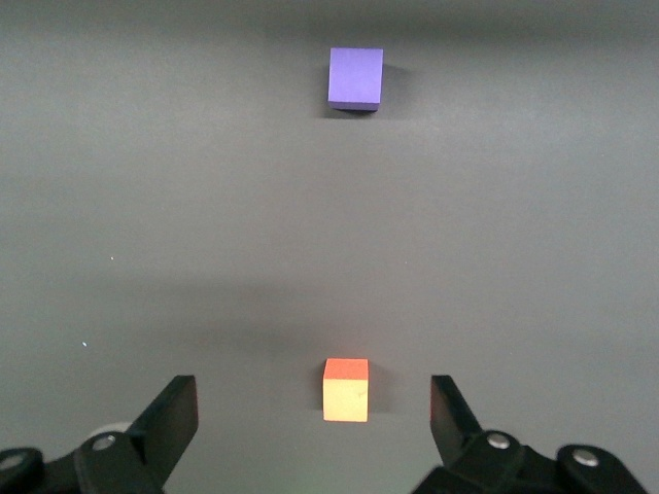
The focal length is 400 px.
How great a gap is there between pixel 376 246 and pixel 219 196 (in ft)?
0.755

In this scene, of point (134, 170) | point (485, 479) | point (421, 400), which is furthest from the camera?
point (421, 400)

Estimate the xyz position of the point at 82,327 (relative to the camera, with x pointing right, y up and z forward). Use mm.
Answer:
(-386, -123, 612)

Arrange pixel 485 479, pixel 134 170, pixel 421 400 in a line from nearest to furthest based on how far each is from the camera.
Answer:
pixel 485 479 < pixel 134 170 < pixel 421 400

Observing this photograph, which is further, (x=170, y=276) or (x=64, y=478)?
(x=170, y=276)

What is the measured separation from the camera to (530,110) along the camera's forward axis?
1.670ft

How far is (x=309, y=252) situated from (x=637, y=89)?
1.540 ft

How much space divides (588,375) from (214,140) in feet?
2.054

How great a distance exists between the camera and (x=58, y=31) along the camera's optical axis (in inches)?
20.92

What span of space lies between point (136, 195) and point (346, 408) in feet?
1.379

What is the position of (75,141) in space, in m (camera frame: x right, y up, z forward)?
(-0.362, 0.151, 0.558)

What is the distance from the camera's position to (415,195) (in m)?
0.540

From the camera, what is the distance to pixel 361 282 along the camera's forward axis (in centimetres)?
56.8

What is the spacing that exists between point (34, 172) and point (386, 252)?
52.0 centimetres

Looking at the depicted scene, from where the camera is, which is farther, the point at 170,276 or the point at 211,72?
the point at 170,276

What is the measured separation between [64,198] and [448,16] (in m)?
0.583

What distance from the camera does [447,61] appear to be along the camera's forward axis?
0.505 metres

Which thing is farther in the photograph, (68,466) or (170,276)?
(170,276)

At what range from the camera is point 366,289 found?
56.9 centimetres

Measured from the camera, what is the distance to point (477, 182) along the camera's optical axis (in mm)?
531

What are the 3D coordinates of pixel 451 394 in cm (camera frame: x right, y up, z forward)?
(3.9, -4.8, 13.1)

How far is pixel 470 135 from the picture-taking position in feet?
1.706

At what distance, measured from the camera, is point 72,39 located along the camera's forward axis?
53.2 cm
